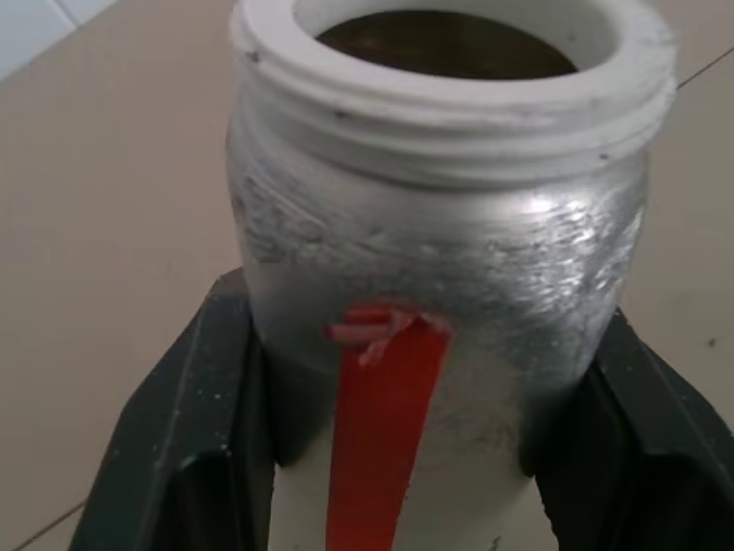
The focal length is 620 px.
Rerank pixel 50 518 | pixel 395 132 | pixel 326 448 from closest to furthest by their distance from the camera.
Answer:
pixel 395 132
pixel 326 448
pixel 50 518

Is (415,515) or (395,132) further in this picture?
(415,515)

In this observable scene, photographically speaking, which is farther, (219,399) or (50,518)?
(50,518)

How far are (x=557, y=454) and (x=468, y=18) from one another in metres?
0.053

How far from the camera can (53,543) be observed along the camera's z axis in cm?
20.9

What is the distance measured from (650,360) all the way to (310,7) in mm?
54

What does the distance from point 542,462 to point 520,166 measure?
0.150 ft

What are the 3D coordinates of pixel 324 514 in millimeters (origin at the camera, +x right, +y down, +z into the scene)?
(-6, 31, 82)

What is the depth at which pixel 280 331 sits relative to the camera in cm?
6.5

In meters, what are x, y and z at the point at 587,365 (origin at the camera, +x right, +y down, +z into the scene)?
(0.024, 0.010, 0.070)

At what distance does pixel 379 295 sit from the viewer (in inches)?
2.24

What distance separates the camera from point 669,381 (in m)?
0.070

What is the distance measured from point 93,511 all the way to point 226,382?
1.7 centimetres

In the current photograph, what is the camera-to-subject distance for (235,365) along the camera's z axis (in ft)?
0.219

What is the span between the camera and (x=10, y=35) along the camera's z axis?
0.481 m

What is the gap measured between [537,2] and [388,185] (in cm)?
2.9

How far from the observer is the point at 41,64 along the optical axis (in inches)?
19.16

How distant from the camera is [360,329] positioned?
0.058m

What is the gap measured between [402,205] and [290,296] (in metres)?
0.016

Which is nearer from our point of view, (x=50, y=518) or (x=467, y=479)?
(x=467, y=479)

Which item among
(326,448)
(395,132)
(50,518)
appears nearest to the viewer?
(395,132)

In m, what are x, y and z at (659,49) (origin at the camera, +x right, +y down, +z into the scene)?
(0.027, -0.021, 0.057)

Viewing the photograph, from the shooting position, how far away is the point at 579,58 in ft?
0.206
